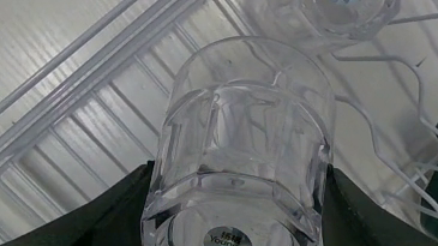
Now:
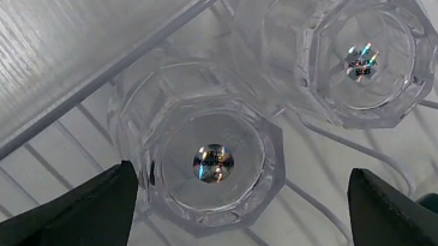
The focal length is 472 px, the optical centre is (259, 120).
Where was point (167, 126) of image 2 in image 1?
moved
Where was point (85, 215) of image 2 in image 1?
on the gripper
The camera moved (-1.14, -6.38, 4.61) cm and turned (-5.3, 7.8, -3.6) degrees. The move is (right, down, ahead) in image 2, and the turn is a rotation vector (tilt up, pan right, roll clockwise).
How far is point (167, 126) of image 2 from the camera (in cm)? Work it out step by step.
Match in image 1: it moved, so can't triangulate
Estimated depth ~ 14.2 cm
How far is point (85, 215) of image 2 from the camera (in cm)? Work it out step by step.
Match in image 1: it moves with the camera, so can't triangulate
Estimated depth ~ 10.8 cm
